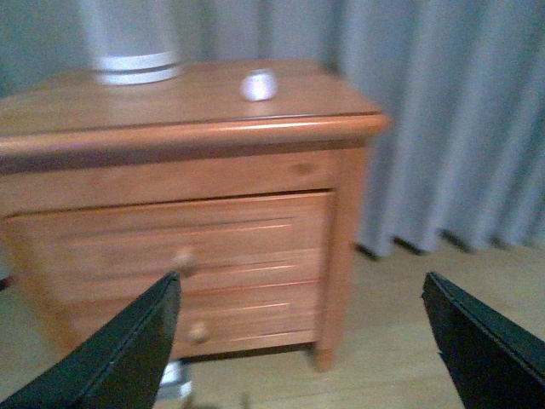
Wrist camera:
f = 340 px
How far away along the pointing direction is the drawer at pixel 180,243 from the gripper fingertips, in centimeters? 28.2 centimeters in the pointing direction.
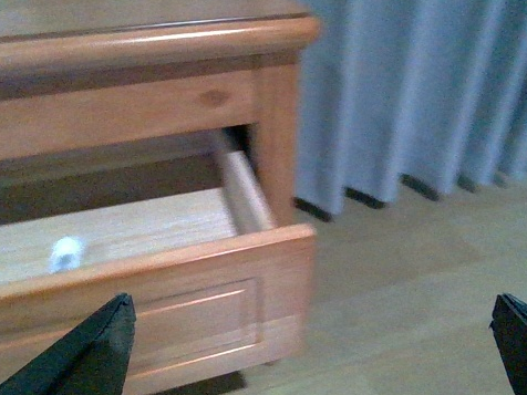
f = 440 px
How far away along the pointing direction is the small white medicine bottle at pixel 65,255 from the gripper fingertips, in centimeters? 26.7 centimeters in the pointing direction.
